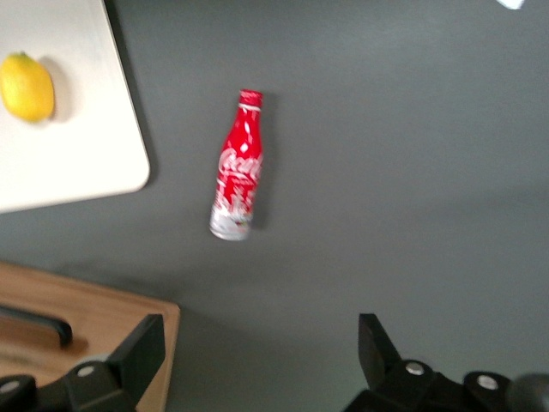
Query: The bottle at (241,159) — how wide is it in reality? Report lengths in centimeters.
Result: 5.3
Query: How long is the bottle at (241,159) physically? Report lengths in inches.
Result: 7.4
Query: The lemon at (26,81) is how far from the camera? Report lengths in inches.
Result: 15.4
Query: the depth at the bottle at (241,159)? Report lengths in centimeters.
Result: 39.8
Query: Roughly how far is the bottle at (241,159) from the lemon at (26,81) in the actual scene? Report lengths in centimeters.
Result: 27.3
